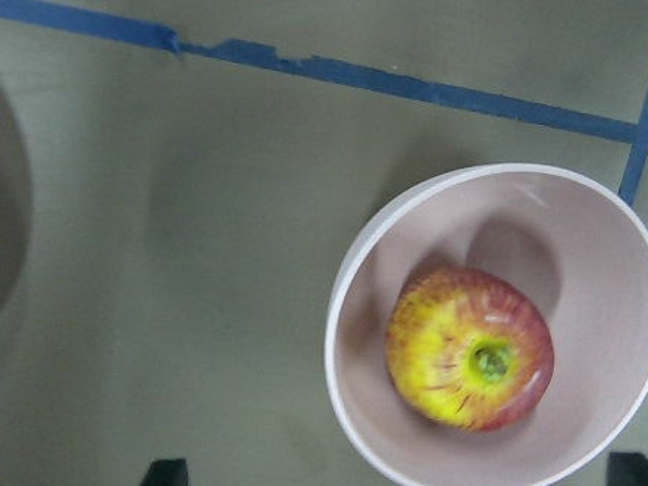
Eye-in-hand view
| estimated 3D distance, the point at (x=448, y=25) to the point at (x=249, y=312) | 6.4 inches |
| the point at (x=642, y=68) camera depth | 12.8 inches |
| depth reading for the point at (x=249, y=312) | 13.0 inches |
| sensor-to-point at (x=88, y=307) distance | 12.4 inches |
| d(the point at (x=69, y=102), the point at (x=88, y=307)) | 3.7 inches |
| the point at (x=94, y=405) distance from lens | 13.0 inches |
